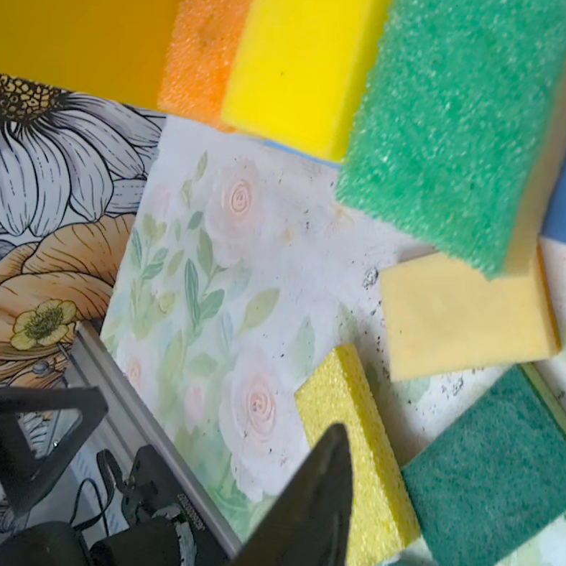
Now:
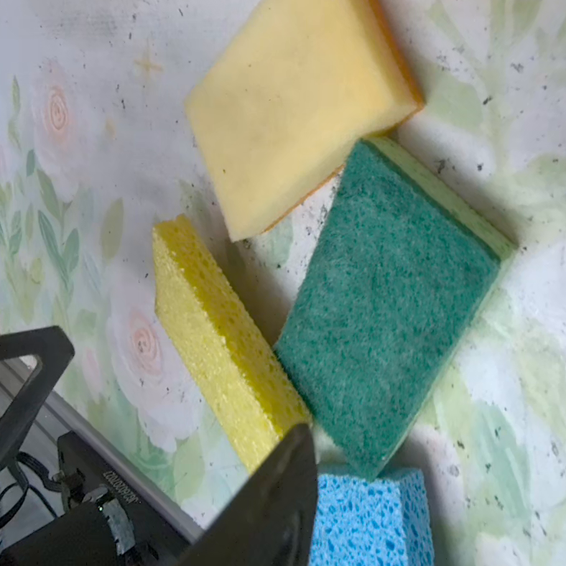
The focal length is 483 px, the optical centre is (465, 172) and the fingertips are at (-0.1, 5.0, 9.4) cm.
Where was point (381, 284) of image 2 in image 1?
[506, 463]
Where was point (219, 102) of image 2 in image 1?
[412, 287]
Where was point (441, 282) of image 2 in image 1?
[552, 481]
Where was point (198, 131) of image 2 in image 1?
[387, 295]
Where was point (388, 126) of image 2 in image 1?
[535, 360]
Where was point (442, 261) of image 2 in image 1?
[557, 468]
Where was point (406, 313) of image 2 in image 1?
[520, 491]
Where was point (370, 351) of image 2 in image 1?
[484, 504]
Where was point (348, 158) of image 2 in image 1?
[504, 371]
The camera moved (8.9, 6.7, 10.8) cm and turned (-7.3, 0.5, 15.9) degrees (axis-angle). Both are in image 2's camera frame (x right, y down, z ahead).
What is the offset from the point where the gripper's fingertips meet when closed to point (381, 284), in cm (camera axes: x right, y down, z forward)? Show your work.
In image 1: (506, 463)
Lens distortion: small
Corrected for the turn = (506, 463) rotated by (7.3, -0.5, -15.9) degrees = (564, 365)
Shift in x = 564 − 381 = 183 px
Pixels from centre = 564 − 465 = 99 px
Depth = (focal length × move right − pixels from centre × move ahead) ÷ shift = (483 × 8.9 − 99 × 10.8) ÷ 183 = (4298.7 − 1069.2) ÷ 183 = 3229.5 ÷ 183 = 17.6 cm
Right of the camera ≈ -3.1 cm
Down from the camera ≈ 3.8 cm
From the fingertips = (right, down, depth) − fingertips = (-3.1, 3.8, 17.6) − (-0.1, 5.0, 9.4) = (-3.0, -1.2, 8.2) cm
Would the fingertips close on that exact spot? no
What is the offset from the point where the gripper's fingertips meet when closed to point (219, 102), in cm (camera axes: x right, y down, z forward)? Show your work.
In image 1: (412, 287)
Lens distortion: small
Corrected for the turn = (412, 287) rotated by (7.3, -0.5, -15.9) degrees = (433, 235)
Shift in x = 433 − 219 = 214 px
Pixels from centre = 433 − 465 = -32 px
Depth = (focal length × move right − pixels from centre × move ahead) ÷ shift = (483 × 8.9 − (-32) × 10.8) ÷ 214 = (4298.7 − (-345.6)) ÷ 214 = 4644.3 ÷ 214 = 21.7 cm
Right of the camera ≈ -11.0 cm
Down from the camera ≈ -3.0 cm
From the fingertips = (right, down, depth) − fingertips = (-11.0, -3.0, 21.7) − (-0.1, 5.0, 9.4) = (-10.9, -8.0, 12.3) cm
Would the fingertips close on that exact spot? no
